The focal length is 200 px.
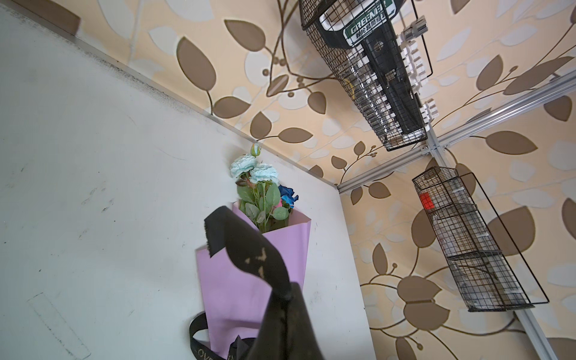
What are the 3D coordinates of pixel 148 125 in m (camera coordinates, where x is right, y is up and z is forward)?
(-0.281, 0.103, 0.405)

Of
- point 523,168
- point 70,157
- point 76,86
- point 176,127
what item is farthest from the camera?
point 523,168

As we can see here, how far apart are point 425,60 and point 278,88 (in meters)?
0.350

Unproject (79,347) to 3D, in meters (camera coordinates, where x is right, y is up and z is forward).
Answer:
(-0.249, -0.187, 0.240)

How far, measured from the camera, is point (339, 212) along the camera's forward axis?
2.853 feet

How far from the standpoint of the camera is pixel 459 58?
501mm

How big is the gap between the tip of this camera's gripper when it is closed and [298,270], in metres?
0.383

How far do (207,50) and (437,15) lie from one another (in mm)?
485

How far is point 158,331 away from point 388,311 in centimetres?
75.6

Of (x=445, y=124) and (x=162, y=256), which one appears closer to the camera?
(x=162, y=256)

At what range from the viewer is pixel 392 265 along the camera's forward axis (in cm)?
77.1

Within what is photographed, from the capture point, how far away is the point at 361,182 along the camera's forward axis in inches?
36.81

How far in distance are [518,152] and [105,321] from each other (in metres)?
1.044

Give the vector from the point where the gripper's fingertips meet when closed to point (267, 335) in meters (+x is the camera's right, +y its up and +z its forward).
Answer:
(-0.006, 0.005, -0.031)

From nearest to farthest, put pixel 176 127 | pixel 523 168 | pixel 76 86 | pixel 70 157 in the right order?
pixel 70 157, pixel 76 86, pixel 176 127, pixel 523 168

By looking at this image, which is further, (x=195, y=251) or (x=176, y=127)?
(x=176, y=127)

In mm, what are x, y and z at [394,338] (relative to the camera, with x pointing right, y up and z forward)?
(374, -519, 702)

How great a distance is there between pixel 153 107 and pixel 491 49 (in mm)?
799

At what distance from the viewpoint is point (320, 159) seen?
800 mm

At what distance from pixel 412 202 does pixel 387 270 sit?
0.875 ft

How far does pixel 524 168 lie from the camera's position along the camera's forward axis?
0.599 metres

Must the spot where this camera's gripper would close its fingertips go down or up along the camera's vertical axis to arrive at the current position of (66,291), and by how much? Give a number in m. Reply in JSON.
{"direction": "down", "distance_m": 0.078}

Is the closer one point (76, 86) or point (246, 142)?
point (76, 86)

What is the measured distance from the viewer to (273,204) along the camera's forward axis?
1.595ft

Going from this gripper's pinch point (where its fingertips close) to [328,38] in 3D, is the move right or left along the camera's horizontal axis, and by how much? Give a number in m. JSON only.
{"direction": "right", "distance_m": 0.066}

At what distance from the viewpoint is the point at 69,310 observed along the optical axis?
9.63 inches

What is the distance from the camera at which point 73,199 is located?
0.935 feet
